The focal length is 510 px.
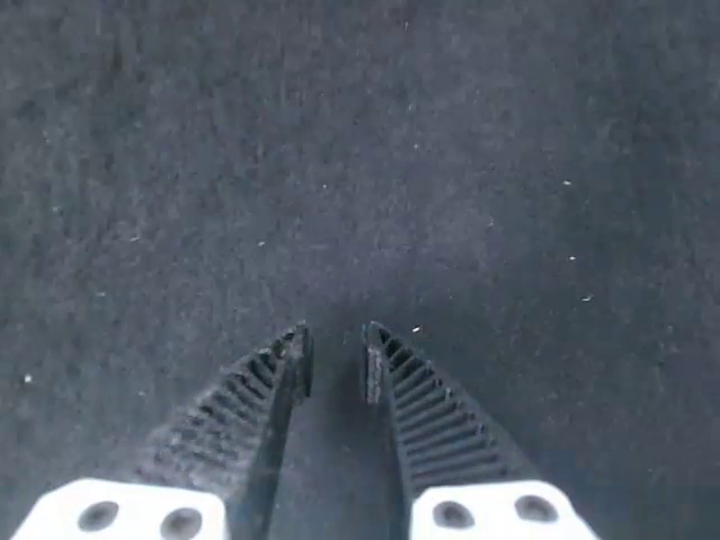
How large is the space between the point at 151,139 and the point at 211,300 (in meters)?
0.048

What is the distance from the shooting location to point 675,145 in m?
0.150

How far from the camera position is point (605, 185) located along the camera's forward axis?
5.83 inches

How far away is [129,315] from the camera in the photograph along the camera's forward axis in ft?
0.451

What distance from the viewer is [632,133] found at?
150 mm

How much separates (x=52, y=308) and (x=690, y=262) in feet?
0.582

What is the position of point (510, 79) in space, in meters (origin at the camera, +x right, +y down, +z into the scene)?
(0.044, -0.056, 0.149)

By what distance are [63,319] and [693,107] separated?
189 millimetres

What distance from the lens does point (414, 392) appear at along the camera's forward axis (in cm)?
10.3

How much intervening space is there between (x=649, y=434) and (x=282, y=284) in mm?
109

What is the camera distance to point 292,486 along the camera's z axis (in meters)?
0.136

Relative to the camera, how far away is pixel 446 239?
0.144 meters

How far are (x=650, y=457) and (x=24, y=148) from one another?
0.630ft

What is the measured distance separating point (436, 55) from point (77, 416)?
14.1 centimetres

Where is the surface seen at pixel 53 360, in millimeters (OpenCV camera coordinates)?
(-81, 24, 136)

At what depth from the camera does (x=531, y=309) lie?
14.4 cm

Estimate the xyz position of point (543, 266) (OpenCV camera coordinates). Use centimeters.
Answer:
(5.2, -0.1, 14.5)

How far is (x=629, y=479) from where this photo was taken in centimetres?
14.1
